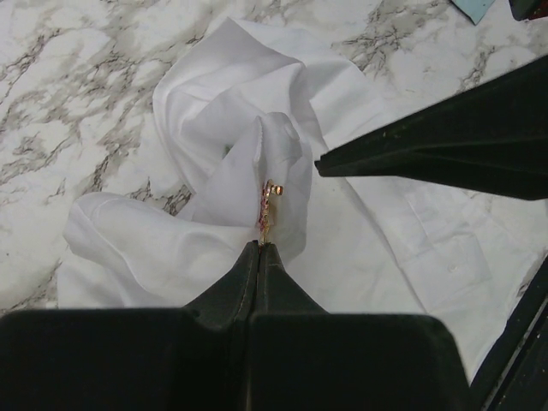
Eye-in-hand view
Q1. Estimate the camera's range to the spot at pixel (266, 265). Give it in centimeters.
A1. Its depth is about 11.3 cm.

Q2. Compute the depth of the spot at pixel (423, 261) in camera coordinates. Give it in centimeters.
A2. About 38.0 cm from the camera.

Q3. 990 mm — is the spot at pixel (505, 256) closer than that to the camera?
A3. Yes.

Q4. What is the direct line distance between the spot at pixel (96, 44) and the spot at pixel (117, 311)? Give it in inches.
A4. About 18.4 in apart.

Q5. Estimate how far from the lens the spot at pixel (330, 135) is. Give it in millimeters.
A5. It's 382 mm away.

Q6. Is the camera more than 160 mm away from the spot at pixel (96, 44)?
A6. Yes.

